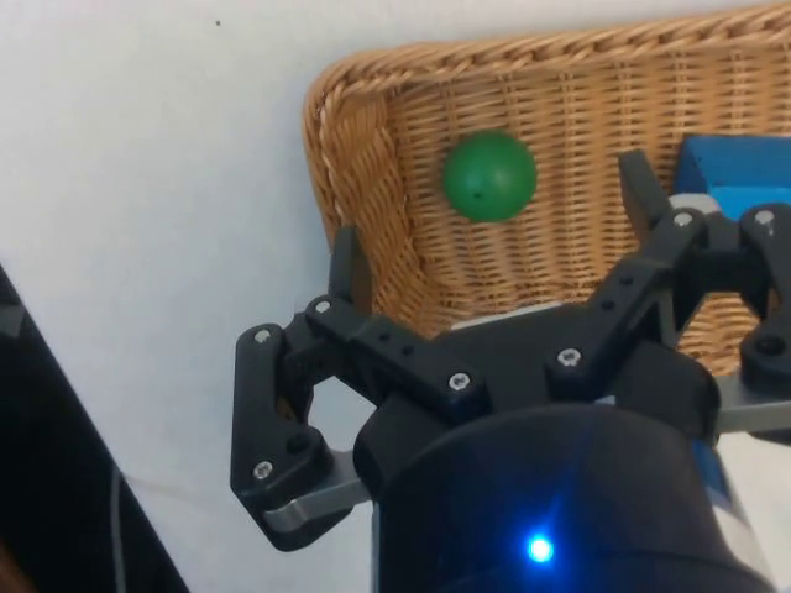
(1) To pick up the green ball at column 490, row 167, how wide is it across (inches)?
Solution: roughly 1.7 in
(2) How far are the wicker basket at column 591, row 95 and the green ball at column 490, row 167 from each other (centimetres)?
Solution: About 5.9 cm, straight-line.
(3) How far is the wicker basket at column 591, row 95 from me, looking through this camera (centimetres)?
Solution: That's 35.5 cm.
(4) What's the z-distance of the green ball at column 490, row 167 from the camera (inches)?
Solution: About 13.8 in from the camera.
